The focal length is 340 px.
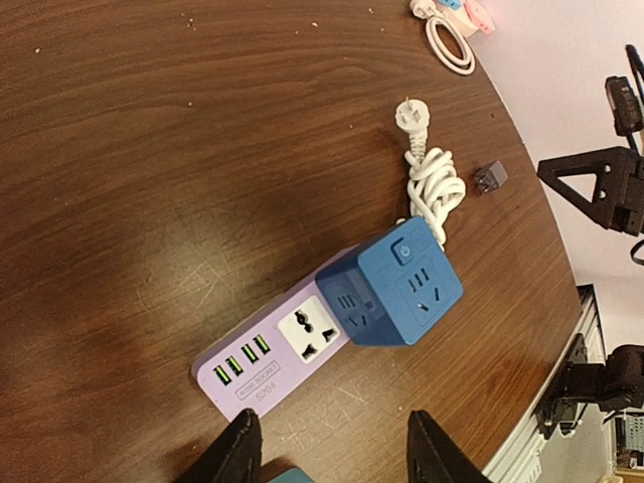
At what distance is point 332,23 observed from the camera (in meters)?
0.331

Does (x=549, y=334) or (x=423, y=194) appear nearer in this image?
(x=423, y=194)

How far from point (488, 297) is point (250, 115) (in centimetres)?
31.5

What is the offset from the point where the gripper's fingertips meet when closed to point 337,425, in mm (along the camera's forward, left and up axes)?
(151, -5, -84)

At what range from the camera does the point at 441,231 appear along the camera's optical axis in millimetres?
280

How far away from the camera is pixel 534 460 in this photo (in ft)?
1.182

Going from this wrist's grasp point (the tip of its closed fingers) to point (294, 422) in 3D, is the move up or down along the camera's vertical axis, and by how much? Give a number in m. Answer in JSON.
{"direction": "down", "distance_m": 0.074}

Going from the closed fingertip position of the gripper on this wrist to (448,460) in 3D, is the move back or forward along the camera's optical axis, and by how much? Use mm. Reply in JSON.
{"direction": "back", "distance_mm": 29}

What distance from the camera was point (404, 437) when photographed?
10.64 inches

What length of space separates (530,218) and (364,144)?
0.998ft

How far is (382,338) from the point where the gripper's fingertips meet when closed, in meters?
0.104

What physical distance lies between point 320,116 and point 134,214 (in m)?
0.183

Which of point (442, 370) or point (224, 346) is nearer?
point (224, 346)

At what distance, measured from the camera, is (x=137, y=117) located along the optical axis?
21.4 centimetres

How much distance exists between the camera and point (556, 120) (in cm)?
45.7

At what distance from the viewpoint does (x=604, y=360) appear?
541 mm

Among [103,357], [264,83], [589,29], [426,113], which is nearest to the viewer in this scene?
[103,357]

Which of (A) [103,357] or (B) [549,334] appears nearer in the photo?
(A) [103,357]

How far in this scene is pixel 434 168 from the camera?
0.295m

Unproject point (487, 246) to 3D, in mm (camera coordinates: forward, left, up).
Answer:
(376, -188, 6)

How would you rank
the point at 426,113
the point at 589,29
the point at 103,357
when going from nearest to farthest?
the point at 103,357 < the point at 426,113 < the point at 589,29

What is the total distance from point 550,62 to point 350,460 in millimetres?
630

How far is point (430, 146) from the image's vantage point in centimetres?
36.0

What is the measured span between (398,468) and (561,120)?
0.562 meters

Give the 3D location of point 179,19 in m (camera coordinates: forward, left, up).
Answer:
(0.243, 0.140, 0.214)

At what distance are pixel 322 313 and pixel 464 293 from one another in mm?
188

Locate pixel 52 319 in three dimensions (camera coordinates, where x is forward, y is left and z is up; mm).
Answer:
(164, 178, -44)
